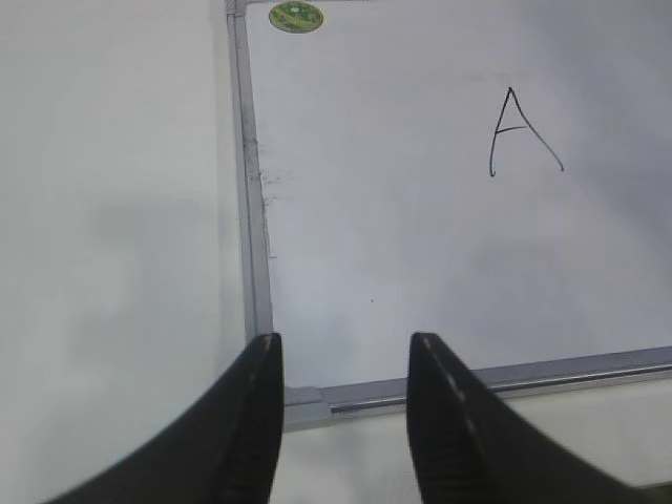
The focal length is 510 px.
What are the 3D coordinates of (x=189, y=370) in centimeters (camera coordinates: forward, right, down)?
(31.1, -8.8, 8.1)

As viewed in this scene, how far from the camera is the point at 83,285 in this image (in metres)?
0.34

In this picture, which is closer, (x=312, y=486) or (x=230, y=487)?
(x=230, y=487)

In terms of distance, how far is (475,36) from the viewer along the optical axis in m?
0.51

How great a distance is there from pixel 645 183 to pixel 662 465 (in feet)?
0.71

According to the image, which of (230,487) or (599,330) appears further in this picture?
(599,330)

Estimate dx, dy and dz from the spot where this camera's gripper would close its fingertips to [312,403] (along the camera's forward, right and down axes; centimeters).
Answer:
(18.1, -1.7, 6.3)

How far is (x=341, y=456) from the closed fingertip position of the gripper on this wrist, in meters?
0.19

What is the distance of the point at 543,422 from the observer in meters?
0.31

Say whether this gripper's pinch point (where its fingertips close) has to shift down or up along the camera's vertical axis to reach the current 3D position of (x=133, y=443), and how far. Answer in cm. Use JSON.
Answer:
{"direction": "down", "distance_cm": 7.9}

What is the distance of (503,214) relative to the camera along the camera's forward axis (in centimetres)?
38.9

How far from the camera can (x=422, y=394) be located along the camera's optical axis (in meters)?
0.10

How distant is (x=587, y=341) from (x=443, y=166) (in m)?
0.16

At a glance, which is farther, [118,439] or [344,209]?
[344,209]

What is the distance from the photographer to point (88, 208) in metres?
0.37

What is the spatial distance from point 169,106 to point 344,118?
14.6cm

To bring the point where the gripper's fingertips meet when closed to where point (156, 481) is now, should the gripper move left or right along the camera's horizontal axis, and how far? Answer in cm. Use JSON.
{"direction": "left", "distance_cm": 2.5}

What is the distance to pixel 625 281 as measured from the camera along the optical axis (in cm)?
36.4

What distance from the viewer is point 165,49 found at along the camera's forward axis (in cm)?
47.1

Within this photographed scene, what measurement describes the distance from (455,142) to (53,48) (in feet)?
1.19

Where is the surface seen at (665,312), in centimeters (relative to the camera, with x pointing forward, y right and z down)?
(35.3, 22.3, 5.2)

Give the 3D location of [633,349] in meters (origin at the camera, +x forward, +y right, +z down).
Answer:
(0.336, 0.192, 0.074)

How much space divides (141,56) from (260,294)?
266 mm

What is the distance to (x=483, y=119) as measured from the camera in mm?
445

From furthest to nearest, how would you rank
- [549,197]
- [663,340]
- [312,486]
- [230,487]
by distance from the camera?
[549,197] → [663,340] → [312,486] → [230,487]

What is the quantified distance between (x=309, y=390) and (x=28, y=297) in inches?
7.40

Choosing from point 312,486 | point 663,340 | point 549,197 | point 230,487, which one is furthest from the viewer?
point 549,197
